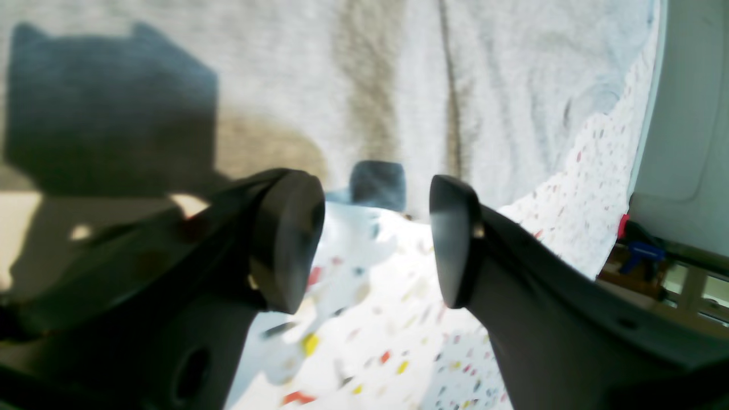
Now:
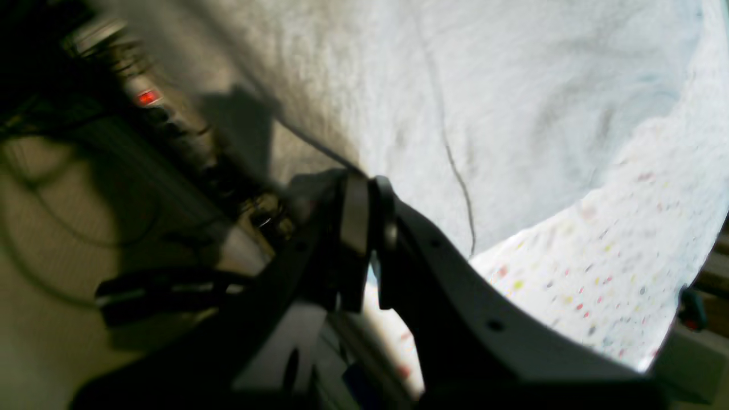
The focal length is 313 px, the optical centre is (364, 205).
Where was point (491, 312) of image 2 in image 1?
on the gripper
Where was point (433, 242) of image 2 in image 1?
on the gripper
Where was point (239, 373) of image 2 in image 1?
on the gripper
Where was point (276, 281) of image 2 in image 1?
on the gripper
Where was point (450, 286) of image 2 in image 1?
on the gripper
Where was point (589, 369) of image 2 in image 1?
on the gripper
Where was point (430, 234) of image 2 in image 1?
on the gripper
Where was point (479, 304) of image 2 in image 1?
on the gripper
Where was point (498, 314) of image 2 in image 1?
on the gripper
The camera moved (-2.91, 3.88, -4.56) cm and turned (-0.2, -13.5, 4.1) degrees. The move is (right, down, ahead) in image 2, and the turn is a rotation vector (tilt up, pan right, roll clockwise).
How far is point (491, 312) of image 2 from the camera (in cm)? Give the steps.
Match in image 1: it moves with the camera, so can't triangulate
Estimated depth ≈ 6.0 cm
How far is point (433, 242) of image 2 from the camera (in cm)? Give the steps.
Match in image 1: it moves with the camera, so can't triangulate
Estimated depth ≈ 8.2 cm
